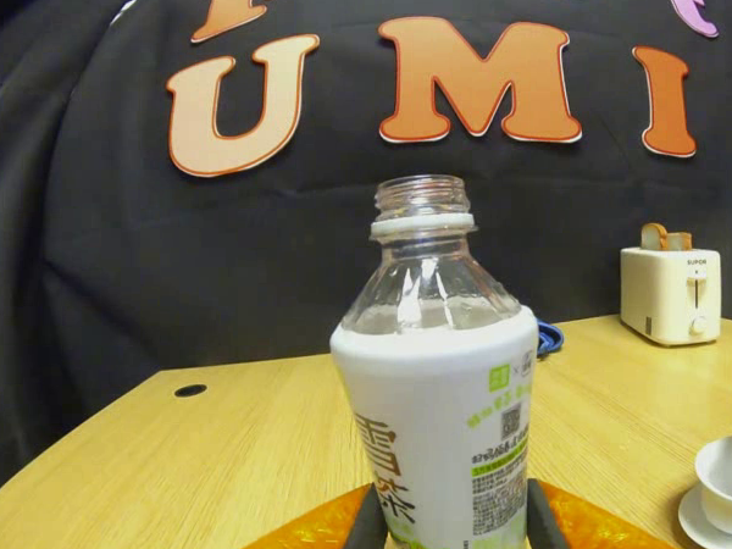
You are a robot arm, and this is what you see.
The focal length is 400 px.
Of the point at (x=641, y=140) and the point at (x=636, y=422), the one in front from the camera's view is the point at (x=636, y=422).
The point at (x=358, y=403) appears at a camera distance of nine centimetres.
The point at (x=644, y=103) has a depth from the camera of fifty-three centimetres.
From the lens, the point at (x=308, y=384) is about fifty centimetres away.
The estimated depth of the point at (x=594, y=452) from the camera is twenty-two centimetres.
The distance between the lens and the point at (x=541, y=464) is twenty-two centimetres.
